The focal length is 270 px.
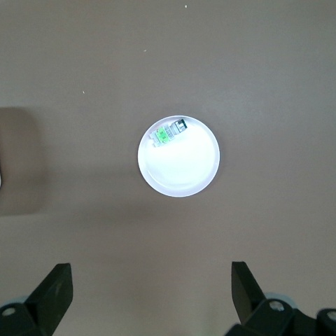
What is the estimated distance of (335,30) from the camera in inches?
22.93

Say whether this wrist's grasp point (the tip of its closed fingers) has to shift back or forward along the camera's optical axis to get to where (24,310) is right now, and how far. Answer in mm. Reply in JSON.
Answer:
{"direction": "back", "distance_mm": 58}

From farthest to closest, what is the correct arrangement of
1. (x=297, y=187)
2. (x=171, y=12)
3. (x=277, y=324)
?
(x=297, y=187) > (x=171, y=12) > (x=277, y=324)

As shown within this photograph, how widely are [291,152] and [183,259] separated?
0.359m

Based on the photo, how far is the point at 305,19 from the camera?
58.1 cm

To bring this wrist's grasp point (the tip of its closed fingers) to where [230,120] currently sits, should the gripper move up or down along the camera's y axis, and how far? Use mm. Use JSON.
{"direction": "up", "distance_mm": 168}

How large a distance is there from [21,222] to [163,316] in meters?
0.427

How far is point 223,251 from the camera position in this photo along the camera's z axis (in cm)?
65.5

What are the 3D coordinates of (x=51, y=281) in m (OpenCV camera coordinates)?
(-0.055, 0.054, 0.128)

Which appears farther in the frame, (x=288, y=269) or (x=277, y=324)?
(x=288, y=269)

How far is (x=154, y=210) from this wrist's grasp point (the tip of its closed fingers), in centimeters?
48.7

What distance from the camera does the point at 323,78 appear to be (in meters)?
0.596

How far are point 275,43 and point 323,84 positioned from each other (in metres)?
0.142

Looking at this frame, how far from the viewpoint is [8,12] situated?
601 mm

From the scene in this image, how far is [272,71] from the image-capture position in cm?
59.8

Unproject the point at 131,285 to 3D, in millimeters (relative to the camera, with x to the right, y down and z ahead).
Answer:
(-90, 294, 674)

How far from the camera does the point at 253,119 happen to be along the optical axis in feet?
2.010

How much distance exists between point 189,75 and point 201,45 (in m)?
0.069

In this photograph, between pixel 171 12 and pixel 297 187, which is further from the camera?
pixel 297 187

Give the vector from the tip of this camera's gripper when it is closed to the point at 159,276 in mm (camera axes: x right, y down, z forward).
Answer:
(-10, 210, 505)

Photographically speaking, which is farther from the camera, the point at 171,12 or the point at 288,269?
the point at 288,269

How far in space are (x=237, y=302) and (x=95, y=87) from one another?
57.7cm

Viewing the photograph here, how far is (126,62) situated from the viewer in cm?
60.6

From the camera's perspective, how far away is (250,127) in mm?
615

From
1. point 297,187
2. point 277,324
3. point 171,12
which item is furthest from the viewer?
point 297,187

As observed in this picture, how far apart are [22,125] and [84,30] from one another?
10.18 inches

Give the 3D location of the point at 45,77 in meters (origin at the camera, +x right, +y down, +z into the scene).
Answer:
(-0.280, -0.207, 0.617)
